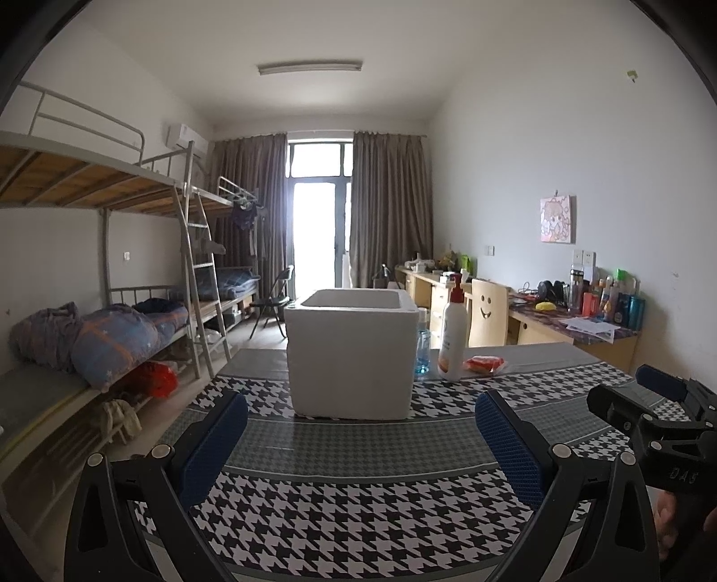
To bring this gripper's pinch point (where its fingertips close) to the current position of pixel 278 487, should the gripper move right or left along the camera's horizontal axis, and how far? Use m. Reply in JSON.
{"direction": "left", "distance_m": 0.084}

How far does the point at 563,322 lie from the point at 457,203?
2.35m

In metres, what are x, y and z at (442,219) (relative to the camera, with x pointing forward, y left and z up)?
(3.336, -1.060, 1.207)

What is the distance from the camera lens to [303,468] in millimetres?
267

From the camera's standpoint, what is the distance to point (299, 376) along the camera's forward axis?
354mm

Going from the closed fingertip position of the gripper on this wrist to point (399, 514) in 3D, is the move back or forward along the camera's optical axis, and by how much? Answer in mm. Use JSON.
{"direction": "forward", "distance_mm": 75}

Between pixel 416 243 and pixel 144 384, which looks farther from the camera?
pixel 416 243

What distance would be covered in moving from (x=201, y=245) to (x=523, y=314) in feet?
6.88

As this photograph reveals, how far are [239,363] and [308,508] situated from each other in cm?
38.9

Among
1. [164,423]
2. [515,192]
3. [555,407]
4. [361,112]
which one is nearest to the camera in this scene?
[555,407]

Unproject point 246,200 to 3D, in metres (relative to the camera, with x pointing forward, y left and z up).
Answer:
(2.727, 1.283, 1.248)

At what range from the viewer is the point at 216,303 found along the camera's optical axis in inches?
75.93

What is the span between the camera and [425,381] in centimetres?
48.1

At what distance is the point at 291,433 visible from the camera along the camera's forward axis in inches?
12.92

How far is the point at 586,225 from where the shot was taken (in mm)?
1080

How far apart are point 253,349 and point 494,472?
54.9cm

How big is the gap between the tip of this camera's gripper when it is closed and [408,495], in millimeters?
185

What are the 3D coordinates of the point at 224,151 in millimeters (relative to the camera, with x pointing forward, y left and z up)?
(3256, 2036, 2406)

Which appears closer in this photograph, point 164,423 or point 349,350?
point 349,350

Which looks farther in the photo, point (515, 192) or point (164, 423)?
point (515, 192)

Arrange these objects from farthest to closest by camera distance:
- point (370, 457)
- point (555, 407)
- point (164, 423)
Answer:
point (164, 423) → point (555, 407) → point (370, 457)

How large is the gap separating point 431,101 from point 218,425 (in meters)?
4.10

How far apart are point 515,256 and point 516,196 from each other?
472 mm

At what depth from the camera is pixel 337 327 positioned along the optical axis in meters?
0.33

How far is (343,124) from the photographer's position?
3343mm

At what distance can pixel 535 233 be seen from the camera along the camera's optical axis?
1.56m

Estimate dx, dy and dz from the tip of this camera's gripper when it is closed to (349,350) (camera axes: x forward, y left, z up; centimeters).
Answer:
(21.0, 1.3, -1.3)
